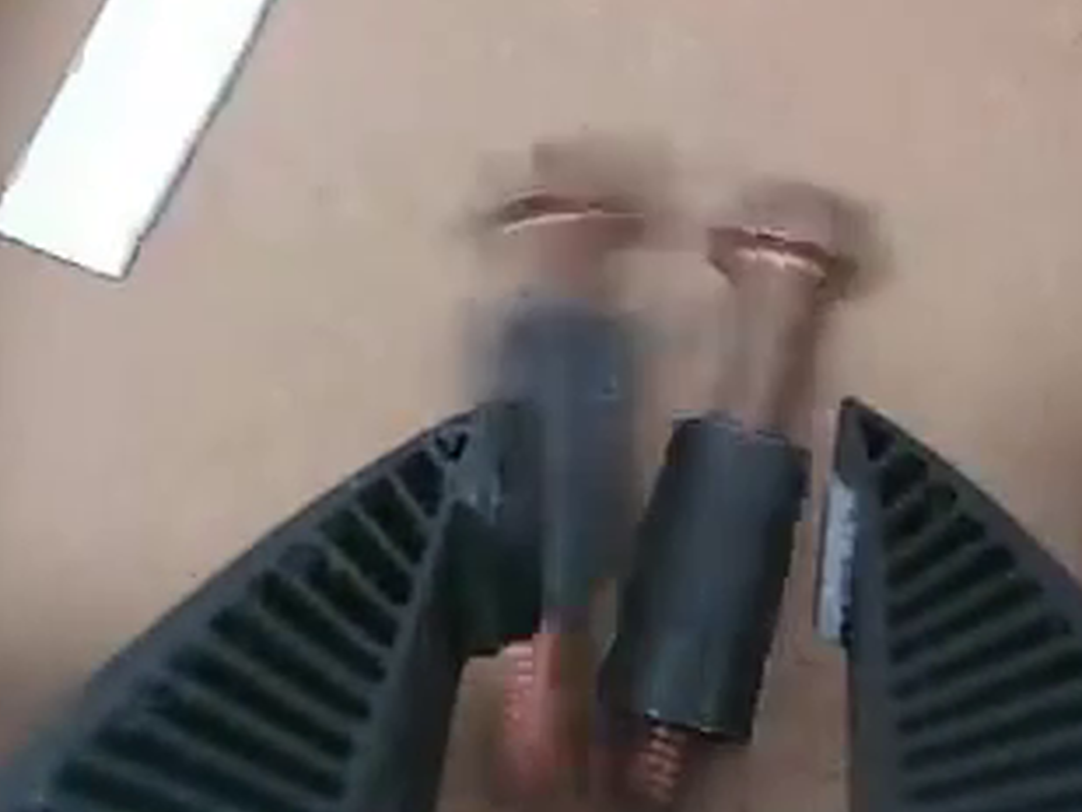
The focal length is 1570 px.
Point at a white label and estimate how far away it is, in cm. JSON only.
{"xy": [141, 85], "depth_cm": 20.7}
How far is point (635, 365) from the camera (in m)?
0.204
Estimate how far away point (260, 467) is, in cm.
19.3
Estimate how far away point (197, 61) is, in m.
0.210
